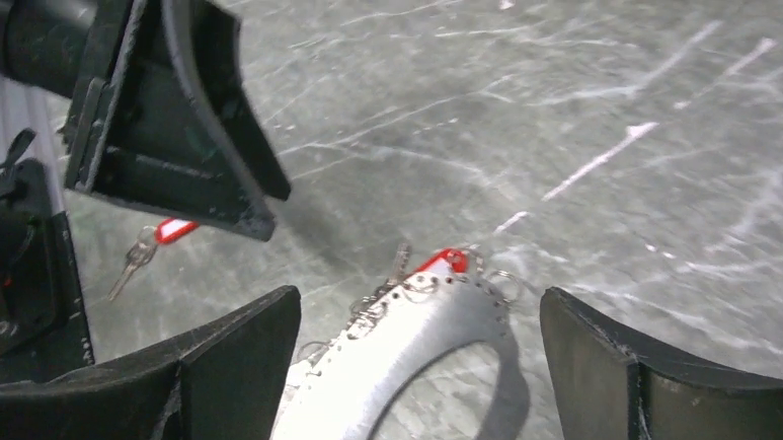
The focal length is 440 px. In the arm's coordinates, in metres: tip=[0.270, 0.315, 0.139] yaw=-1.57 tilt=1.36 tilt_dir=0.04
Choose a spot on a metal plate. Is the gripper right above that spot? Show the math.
Metal plate: pixel (440, 319)
Going straight down, the gripper lands at: (474, 371)
Error right in the image ≈ -0.020 m
Error up in the image ≈ 0.033 m
Image right, in the arm's axes = (cos(yaw), sin(yaw)) = (cos(-1.57), sin(-1.57)) = (0.001, -1.000)
Image up, in the arm's axes = (-sin(yaw), cos(yaw)) = (1.000, 0.001)
Move = error right × image right + error up × image up = -0.020 × (0.001, -1.000) + 0.033 × (1.000, 0.001) = (0.033, 0.020) m
Goal = tip + move = (0.270, 0.315) + (0.033, 0.020) = (0.303, 0.335) m
Length of the move = √(0.033² + 0.020²) = 0.039 m
Lined up (within 0.02 m)? 0.039 ≥ 0.02, so no
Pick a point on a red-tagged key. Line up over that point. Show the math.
Red-tagged key: pixel (171, 232)
Going straight down, the gripper lands at: (474, 371)
Error right in the image ≈ -0.240 m
Error up in the image ≈ 0.117 m
Image right, in the arm's axes = (cos(yaw), sin(yaw)) = (cos(-1.57), sin(-1.57)) = (0.001, -1.000)
Image up, in the arm's axes = (-sin(yaw), cos(yaw)) = (1.000, 0.001)
Move = error right × image right + error up × image up = -0.240 × (0.001, -1.000) + 0.117 × (1.000, 0.001) = (0.117, 0.240) m
Goal = tip + move = (0.270, 0.315) + (0.117, 0.240) = (0.387, 0.555) m
Length of the move = √(0.117² + 0.240²) = 0.267 m
Lined up to begin with (within 0.02 m)? 0.267 ≥ 0.02, so no
